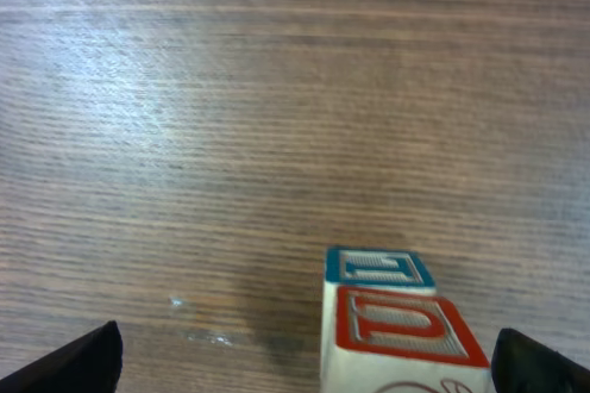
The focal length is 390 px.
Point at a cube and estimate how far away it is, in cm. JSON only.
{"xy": [407, 372], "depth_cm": 7.0}
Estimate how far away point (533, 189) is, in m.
0.124
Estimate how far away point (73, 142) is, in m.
0.133
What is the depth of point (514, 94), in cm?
12.0
